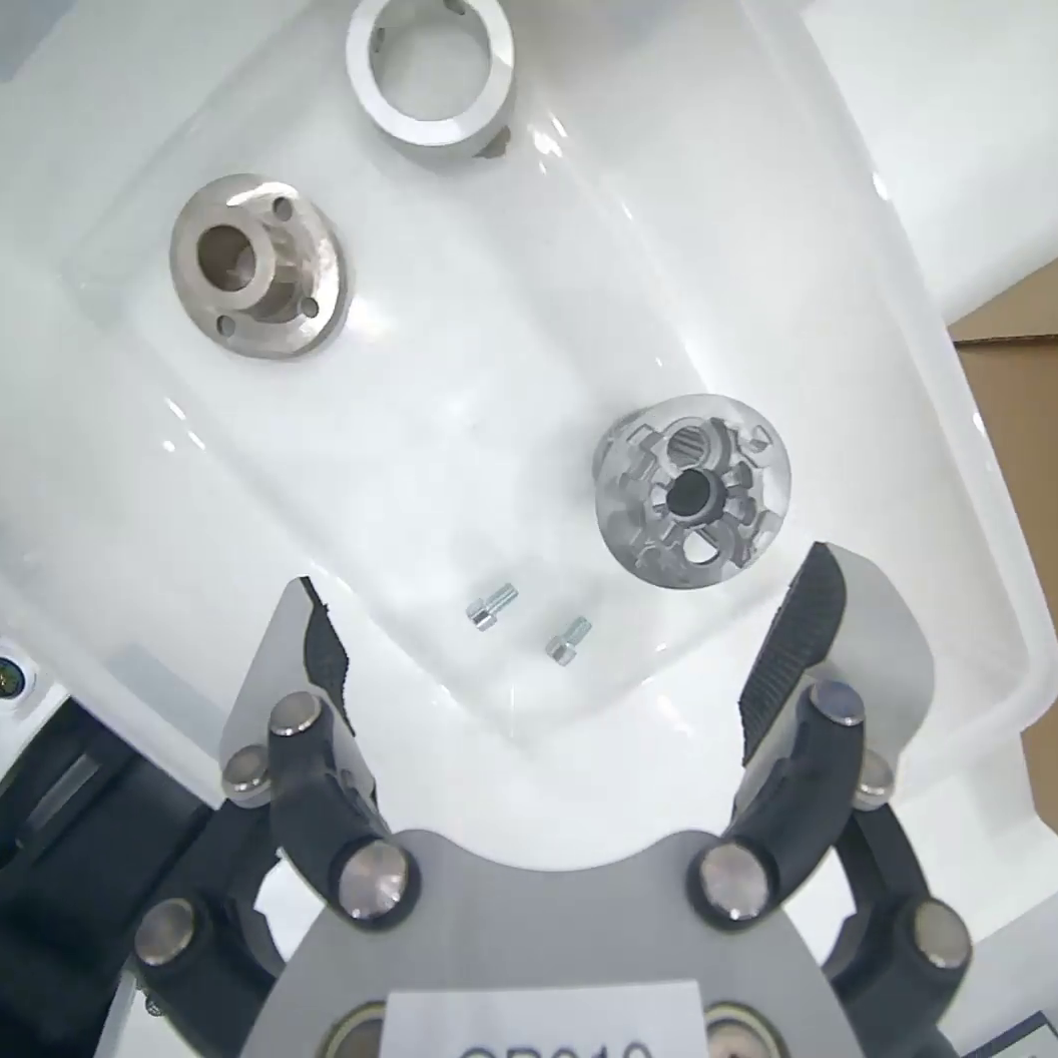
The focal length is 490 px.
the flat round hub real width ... 5 centimeters
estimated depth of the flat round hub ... 16 centimeters
